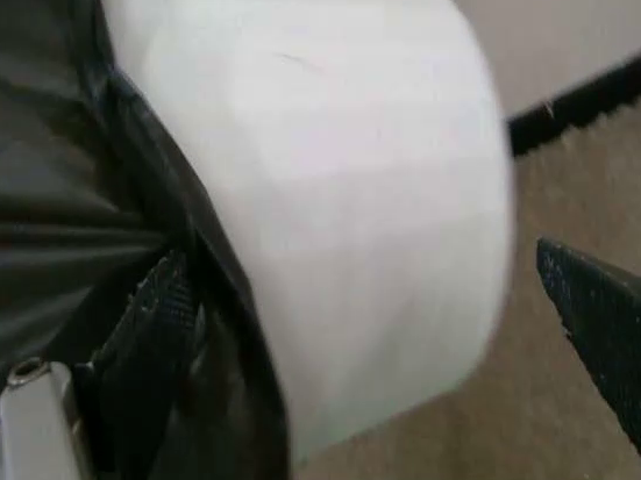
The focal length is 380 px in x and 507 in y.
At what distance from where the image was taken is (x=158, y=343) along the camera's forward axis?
88mm

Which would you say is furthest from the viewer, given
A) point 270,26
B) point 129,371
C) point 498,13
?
point 498,13

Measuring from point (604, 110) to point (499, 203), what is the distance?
433 mm

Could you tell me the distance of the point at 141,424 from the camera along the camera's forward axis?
0.268 ft

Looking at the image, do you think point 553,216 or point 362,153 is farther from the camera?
point 553,216

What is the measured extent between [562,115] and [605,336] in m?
0.490

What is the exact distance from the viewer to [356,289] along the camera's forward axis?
0.464ft

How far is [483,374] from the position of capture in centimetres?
46.0

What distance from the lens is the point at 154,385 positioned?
0.087 metres

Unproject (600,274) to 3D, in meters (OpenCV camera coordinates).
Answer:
(0.067, 0.006, 0.089)

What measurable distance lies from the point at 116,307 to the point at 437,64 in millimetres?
137

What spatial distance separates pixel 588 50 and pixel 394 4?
388 millimetres

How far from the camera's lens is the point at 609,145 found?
1.518 ft

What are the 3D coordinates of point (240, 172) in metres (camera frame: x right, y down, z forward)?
(-0.026, -0.016, 0.121)

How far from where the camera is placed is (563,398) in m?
0.397

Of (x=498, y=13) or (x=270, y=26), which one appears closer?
(x=270, y=26)

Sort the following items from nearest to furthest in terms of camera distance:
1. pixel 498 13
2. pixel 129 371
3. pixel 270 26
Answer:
pixel 129 371
pixel 270 26
pixel 498 13

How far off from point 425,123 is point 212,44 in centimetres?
8.3

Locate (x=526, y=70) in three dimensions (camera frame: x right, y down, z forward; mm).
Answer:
(250, -155, 451)

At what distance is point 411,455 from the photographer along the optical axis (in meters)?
0.478

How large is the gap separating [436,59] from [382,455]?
44.0 cm

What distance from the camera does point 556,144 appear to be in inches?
20.03

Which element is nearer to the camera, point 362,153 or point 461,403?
point 362,153
